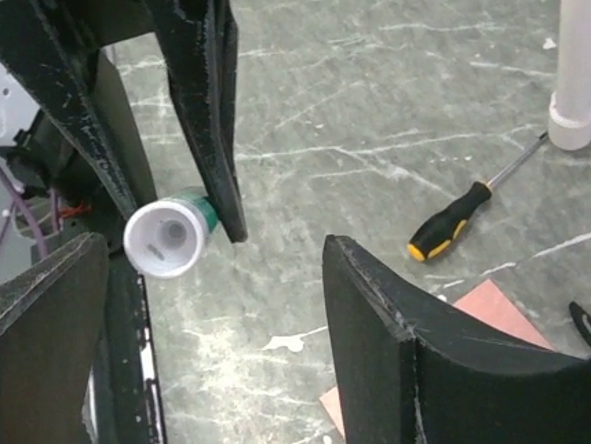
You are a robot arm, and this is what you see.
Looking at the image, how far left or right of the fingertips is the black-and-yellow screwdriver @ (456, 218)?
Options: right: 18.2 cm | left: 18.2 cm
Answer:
right: 18.2 cm
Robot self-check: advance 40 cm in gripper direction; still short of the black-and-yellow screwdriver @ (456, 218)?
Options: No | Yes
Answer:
No
